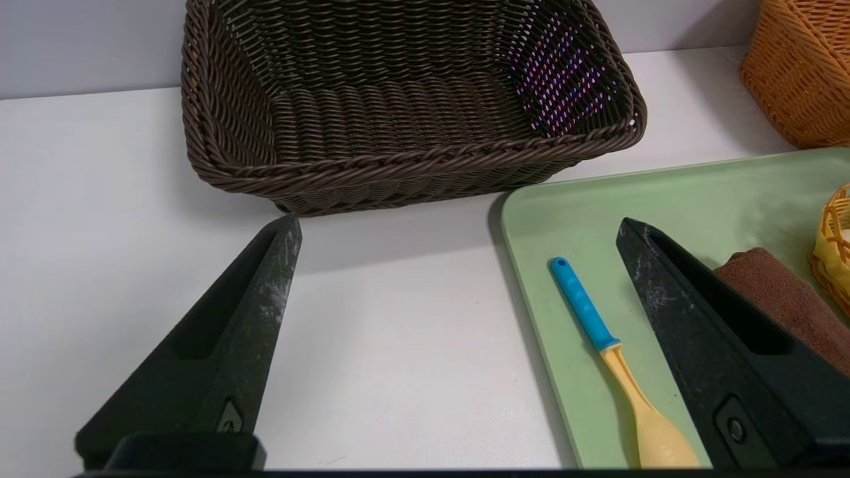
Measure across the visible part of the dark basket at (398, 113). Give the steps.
True size ≈ 30.2 cm
Edges: (182, 108), (646, 108)
Apparent size = 646 - 182 = 464 px
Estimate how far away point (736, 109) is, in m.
0.450
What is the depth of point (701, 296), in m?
0.090
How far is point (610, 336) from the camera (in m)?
0.303
